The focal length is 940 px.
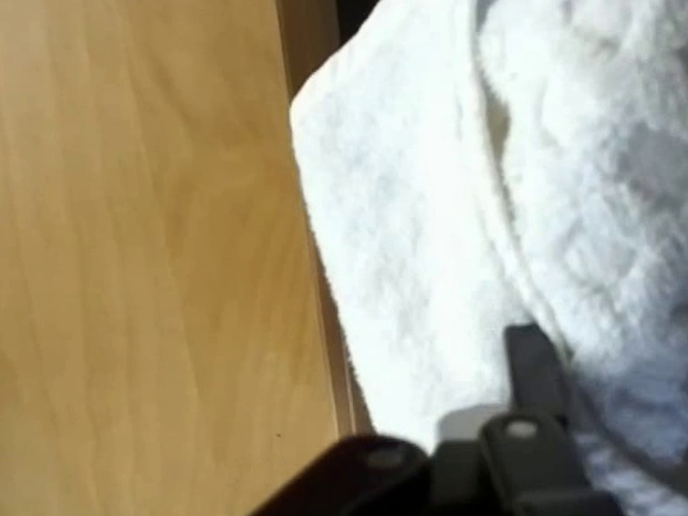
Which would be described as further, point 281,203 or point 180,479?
point 180,479

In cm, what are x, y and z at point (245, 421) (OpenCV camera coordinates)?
(-4.2, 7.2, 42.1)

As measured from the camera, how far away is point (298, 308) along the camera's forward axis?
383 mm

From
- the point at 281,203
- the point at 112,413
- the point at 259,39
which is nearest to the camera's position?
the point at 259,39

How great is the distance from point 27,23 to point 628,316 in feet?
0.94

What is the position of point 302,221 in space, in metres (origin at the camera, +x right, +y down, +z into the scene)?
(-0.015, -0.014, 0.363)

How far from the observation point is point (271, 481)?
0.43 metres

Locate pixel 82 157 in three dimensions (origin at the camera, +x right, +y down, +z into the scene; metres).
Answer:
(-0.100, -0.039, 0.380)

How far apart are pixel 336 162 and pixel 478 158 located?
0.256 ft

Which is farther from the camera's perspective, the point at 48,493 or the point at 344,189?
the point at 48,493

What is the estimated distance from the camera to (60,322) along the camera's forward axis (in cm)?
42.4

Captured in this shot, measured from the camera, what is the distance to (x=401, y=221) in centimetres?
22.3

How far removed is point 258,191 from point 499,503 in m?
0.26

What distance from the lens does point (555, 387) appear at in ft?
0.45

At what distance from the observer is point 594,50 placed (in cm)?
13.3

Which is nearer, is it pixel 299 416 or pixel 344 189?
pixel 344 189

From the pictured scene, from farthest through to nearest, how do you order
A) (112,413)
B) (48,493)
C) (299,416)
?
(48,493), (112,413), (299,416)

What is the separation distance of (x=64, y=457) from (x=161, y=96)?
19.9 cm

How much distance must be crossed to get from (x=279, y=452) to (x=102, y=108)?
0.541ft

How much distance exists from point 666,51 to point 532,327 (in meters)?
0.05

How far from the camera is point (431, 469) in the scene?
0.12 m

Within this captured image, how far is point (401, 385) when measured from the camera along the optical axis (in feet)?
0.69

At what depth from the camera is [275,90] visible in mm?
341
